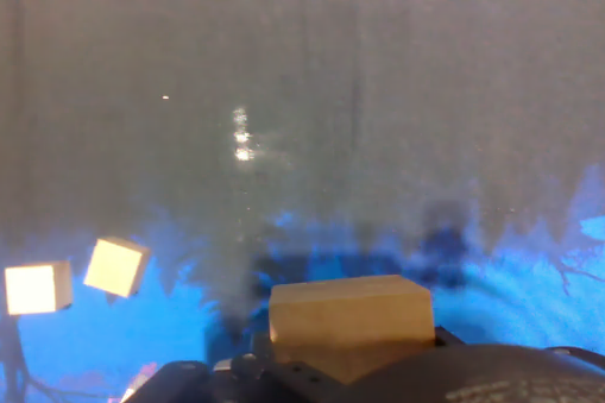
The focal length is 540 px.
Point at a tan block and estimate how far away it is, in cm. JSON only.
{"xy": [121, 256], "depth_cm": 34.1}
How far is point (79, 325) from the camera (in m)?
0.370
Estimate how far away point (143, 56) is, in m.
0.363
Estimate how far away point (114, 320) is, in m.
0.370
